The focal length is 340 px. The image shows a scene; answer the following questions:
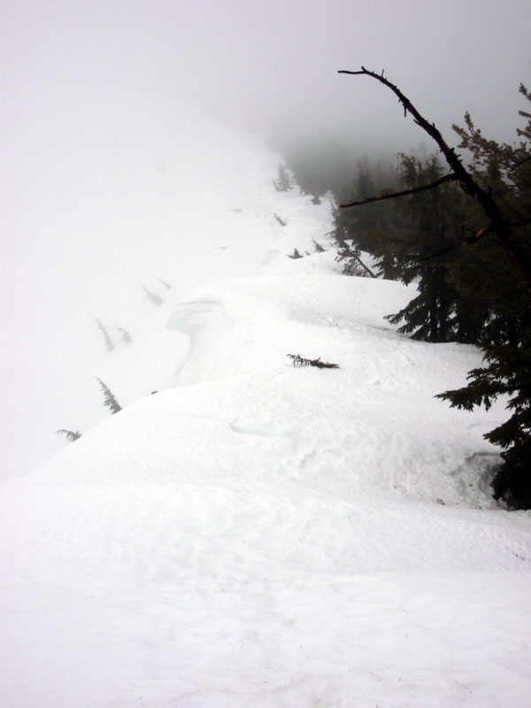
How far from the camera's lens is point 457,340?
59.1 ft

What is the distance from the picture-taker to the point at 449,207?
16.0 m

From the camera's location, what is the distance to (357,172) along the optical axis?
6931cm

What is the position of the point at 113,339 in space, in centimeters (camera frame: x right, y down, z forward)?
(-2654, -255, 5897)

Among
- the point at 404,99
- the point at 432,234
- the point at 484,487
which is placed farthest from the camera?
the point at 432,234

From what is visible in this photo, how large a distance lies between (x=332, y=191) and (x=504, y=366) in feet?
233

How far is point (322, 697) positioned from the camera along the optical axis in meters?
2.50

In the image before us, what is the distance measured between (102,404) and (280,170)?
194 feet

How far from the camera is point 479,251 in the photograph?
31.1 ft

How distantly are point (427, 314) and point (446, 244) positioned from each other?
3.55 m

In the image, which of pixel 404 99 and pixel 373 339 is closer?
pixel 404 99

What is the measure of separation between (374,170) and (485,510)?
81.7 m

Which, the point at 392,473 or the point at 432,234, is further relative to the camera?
the point at 432,234

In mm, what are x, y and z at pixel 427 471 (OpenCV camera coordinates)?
(4446, 3211, 9234)

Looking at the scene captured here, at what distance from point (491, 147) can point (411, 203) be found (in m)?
5.30

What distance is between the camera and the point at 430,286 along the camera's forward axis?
16.3 meters

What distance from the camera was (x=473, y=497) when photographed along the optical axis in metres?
8.46

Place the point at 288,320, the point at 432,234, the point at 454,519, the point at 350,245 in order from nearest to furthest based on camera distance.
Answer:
the point at 454,519, the point at 432,234, the point at 288,320, the point at 350,245

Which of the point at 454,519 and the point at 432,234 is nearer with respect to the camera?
the point at 454,519

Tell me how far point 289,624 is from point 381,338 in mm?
16463

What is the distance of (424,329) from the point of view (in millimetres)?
18656

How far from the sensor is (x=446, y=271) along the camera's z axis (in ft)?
52.8

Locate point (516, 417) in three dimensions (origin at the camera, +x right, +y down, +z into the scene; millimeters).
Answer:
(5117, 1291, 6879)
